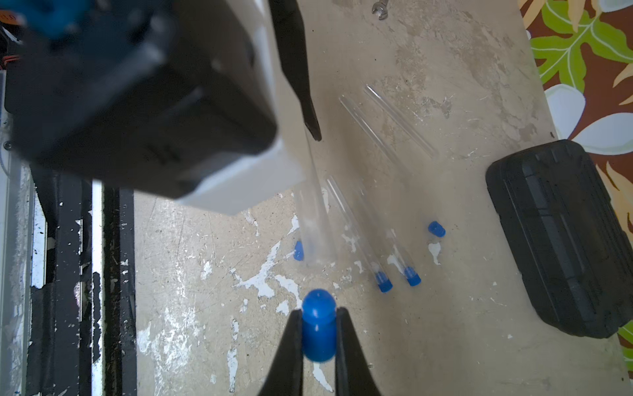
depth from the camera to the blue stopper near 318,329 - 3.3 in
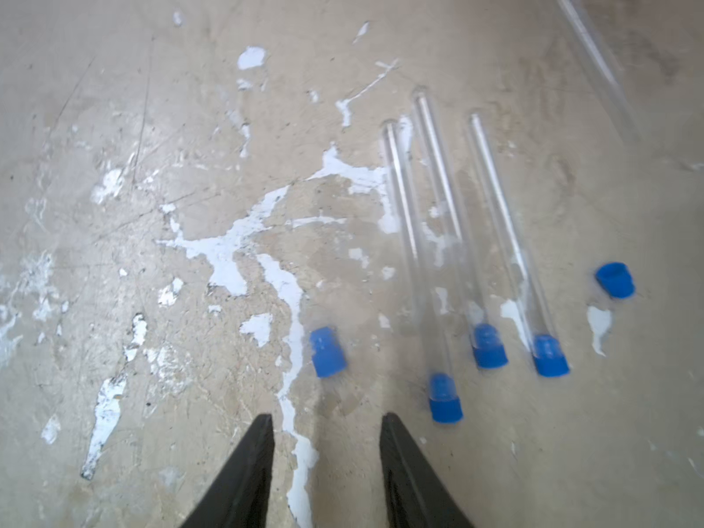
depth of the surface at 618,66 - 10.0 in
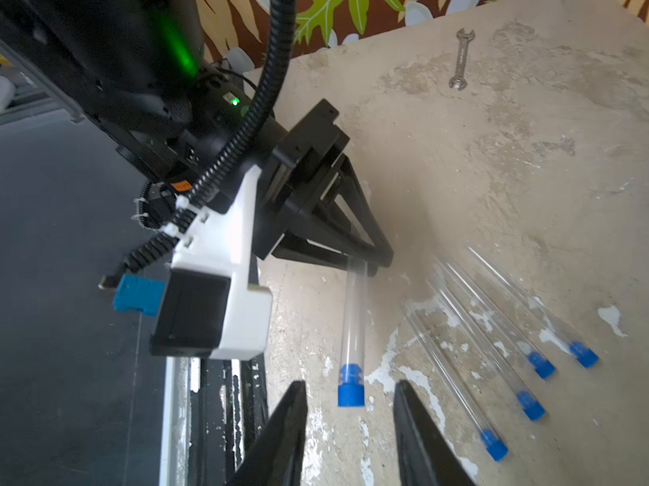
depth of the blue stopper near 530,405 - 9.5 in
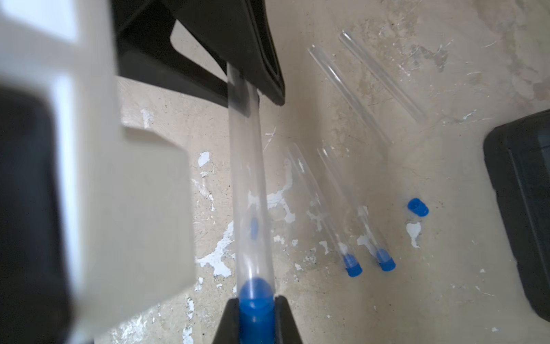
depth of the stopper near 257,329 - 3.0 in
